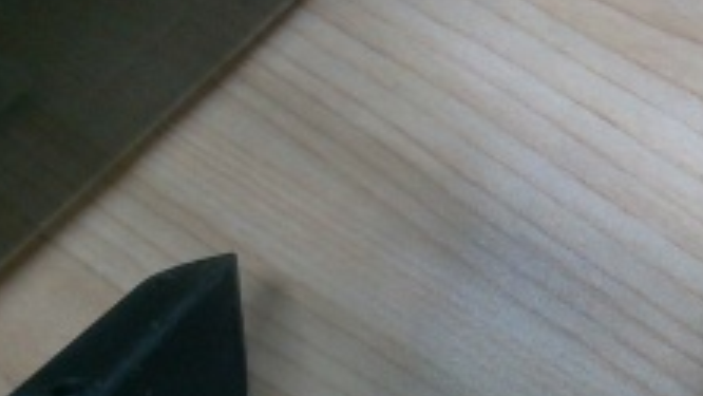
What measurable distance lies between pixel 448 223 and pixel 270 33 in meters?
0.06

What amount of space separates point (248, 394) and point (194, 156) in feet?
0.15

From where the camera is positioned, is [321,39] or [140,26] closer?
[140,26]

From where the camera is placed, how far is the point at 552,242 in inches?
4.33

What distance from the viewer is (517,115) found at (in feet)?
0.41

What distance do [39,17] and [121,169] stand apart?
0.03 m

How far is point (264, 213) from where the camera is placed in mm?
120

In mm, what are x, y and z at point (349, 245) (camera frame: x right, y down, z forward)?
(0, 8, 114)

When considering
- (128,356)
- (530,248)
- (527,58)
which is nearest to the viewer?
(128,356)

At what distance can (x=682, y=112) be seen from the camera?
4.78 inches

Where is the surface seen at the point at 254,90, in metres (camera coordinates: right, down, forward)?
(-0.018, -0.020, 0.135)

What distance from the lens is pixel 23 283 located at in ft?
0.39

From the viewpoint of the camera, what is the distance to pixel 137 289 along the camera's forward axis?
0.272 feet

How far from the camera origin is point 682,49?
13.0 centimetres

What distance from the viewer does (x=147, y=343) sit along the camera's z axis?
7.0 cm

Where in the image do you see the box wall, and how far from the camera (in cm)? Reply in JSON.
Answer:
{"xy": [14, 61], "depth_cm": 10.0}

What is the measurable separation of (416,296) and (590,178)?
0.122 ft

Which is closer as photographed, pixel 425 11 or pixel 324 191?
pixel 324 191
